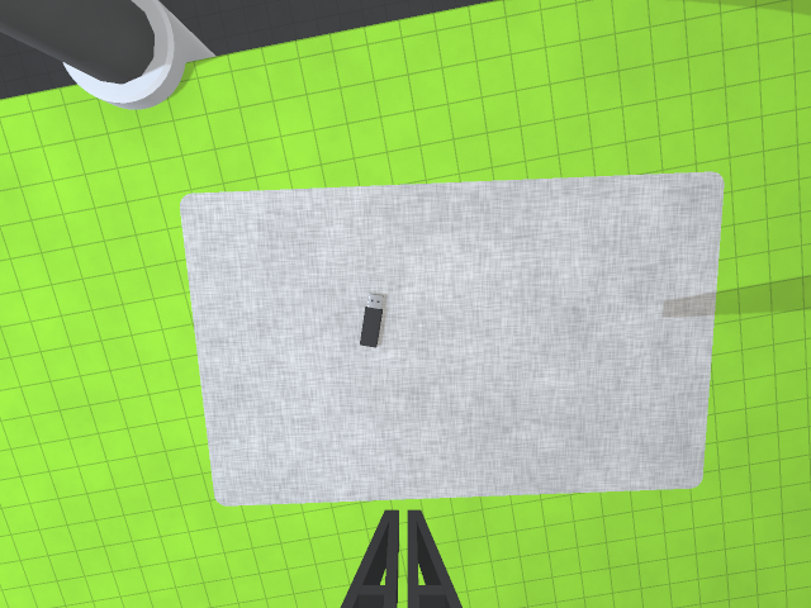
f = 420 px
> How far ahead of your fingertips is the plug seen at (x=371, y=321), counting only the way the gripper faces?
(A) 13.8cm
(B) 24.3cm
(B)
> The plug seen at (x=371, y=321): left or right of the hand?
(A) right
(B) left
(B)
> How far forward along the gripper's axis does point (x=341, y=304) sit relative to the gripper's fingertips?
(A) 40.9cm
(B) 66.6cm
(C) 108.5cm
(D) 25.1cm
(D)
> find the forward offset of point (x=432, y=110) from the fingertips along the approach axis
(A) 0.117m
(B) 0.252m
(B)
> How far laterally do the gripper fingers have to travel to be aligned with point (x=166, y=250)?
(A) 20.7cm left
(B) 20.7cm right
(A)
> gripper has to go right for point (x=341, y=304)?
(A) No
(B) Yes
(A)
